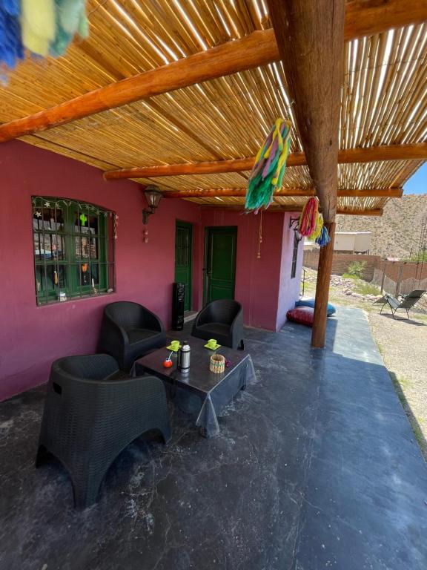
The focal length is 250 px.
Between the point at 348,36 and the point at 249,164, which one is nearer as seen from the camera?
the point at 348,36

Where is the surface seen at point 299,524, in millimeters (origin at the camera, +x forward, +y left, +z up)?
(1519, -533, -1476)

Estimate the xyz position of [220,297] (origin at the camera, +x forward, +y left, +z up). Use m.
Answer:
(5.99, -0.17, -0.30)

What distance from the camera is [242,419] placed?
2422mm

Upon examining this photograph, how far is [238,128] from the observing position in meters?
1.97

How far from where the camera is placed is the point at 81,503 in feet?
4.97

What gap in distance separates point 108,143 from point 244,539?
3266 mm

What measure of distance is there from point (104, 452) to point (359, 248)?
1971cm

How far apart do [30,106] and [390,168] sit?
335 centimetres

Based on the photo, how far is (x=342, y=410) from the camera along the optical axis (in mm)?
2670

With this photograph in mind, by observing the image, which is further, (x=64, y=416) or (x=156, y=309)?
(x=156, y=309)

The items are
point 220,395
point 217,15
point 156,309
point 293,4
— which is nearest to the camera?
point 293,4

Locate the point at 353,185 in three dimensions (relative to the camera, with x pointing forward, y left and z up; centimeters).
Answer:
(329, -188, 133)

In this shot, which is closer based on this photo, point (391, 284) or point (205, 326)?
point (205, 326)

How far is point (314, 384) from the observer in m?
3.16

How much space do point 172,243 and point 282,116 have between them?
3.38m

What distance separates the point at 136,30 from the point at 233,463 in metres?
2.76

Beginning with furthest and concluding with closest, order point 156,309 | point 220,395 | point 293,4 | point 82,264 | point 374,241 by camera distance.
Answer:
point 374,241 → point 156,309 → point 82,264 → point 220,395 → point 293,4

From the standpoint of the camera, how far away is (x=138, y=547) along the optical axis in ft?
4.47

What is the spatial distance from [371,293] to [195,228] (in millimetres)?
8086

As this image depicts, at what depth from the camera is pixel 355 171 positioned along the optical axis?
2805 millimetres

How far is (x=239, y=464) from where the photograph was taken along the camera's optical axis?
192 centimetres

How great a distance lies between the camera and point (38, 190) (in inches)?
105
